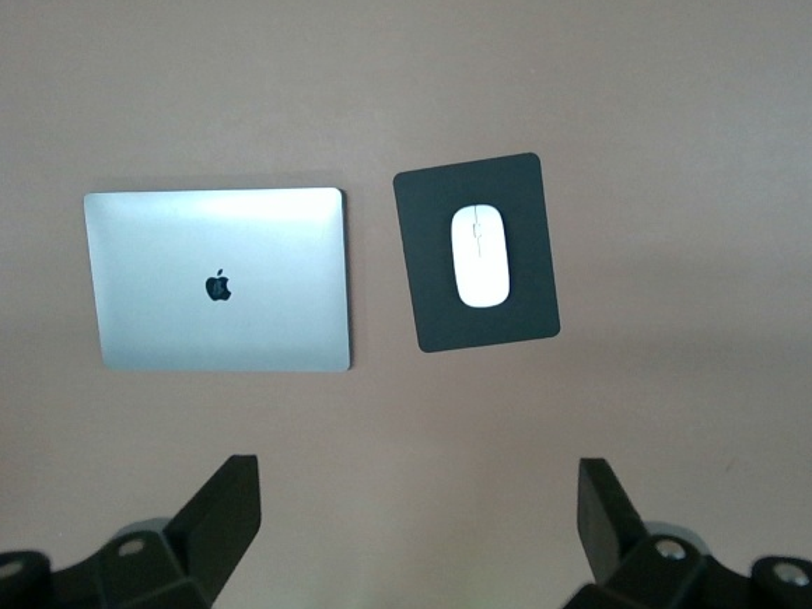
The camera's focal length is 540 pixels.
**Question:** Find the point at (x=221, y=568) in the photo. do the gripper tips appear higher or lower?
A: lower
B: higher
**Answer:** B

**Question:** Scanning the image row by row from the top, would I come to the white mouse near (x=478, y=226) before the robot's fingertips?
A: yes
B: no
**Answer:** A

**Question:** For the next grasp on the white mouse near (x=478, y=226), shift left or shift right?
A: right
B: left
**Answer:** A

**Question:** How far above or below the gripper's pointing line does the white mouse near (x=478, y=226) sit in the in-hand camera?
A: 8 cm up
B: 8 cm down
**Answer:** A

